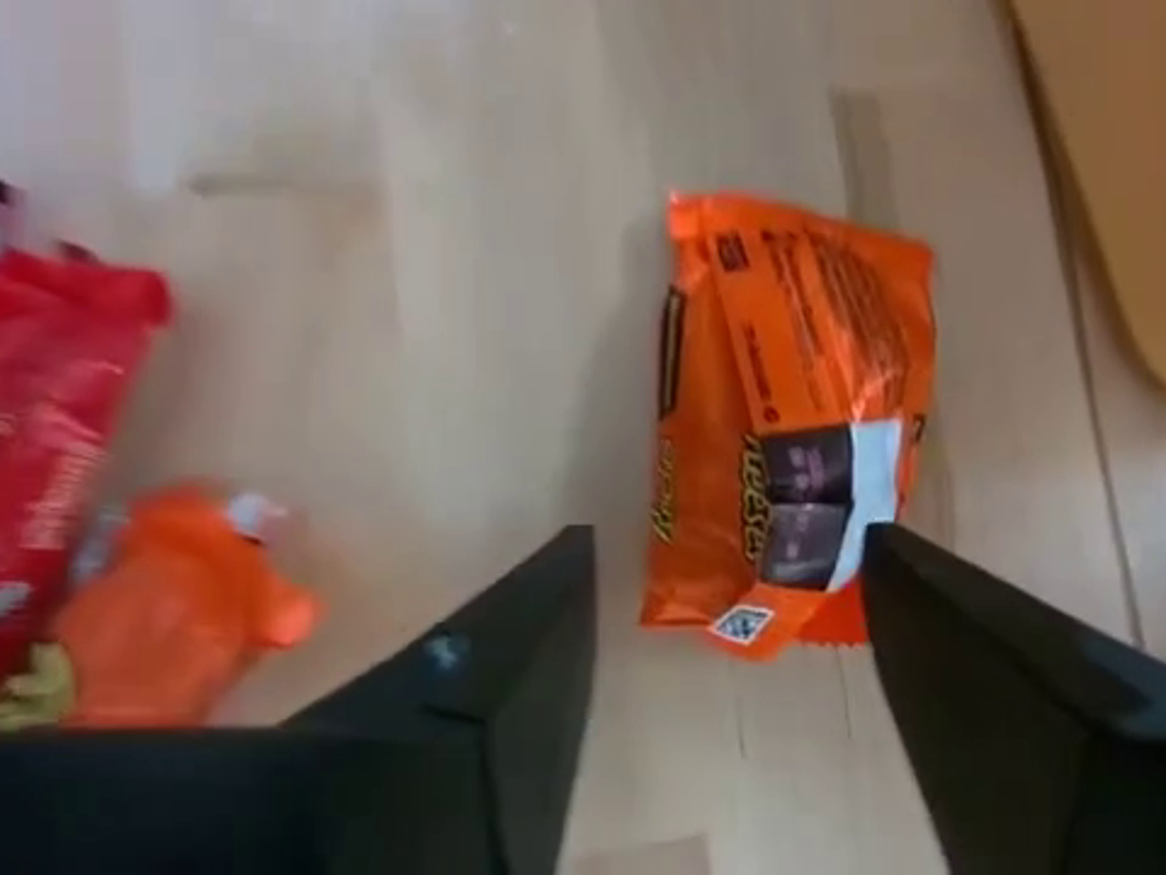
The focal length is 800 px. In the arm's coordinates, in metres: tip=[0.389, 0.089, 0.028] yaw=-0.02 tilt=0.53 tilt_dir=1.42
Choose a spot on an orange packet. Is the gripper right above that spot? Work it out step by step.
Orange packet: pixel (785, 455)
Going straight down, the gripper lands at: (733, 568)
Error right in the picture ≈ 0.008 m
Error up in the picture ≈ 0.017 m
Picture right, in the arm's axes = (cos(yaw), sin(yaw)) = (cos(-0.02), sin(-0.02)) = (1.000, -0.020)
Picture up, in the arm's axes = (-sin(yaw), cos(yaw)) = (0.020, 1.000)
Move = error right × picture right + error up × picture up = 0.008 × (1.000, -0.020) + 0.017 × (0.020, 1.000) = (0.008, 0.017) m
Target = tip + move = (0.389, 0.089) + (0.008, 0.017) = (0.397, 0.106) m
Distance to move = √(0.008² + 0.017²) = 0.019 m
Lined up (within 0.02 m)? 0.019 < 0.02, so yes
